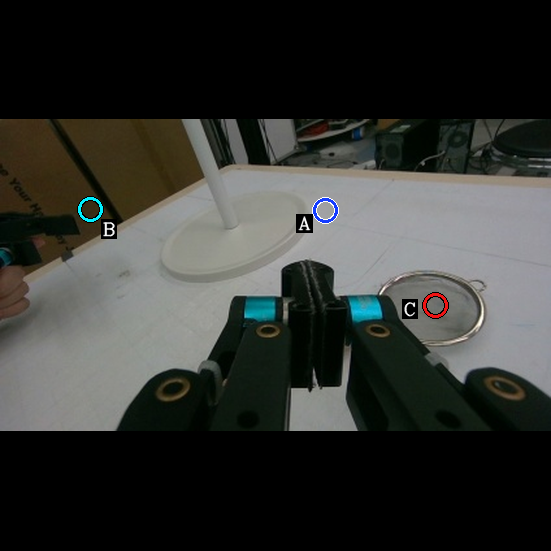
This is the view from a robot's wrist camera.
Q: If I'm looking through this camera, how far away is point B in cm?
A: 172.9
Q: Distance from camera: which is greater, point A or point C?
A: point A
